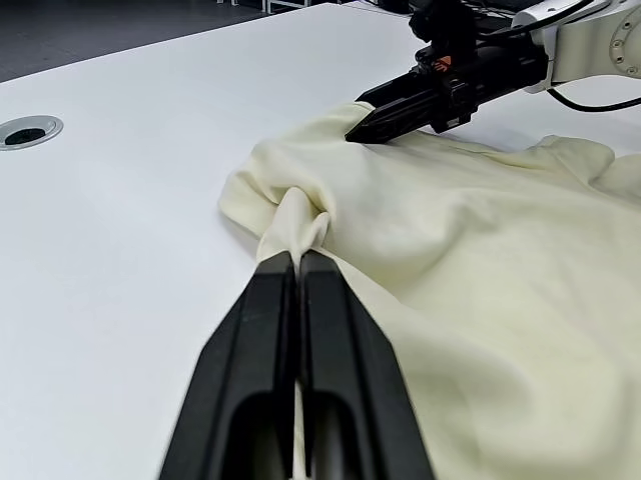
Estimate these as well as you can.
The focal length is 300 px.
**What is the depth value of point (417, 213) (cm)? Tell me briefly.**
Point (417, 213) is at a depth of 18.2 centimetres.

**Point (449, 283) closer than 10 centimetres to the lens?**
No

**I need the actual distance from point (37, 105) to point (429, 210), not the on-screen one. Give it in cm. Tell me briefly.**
The Euclidean distance from point (37, 105) to point (429, 210) measures 40.1 centimetres.

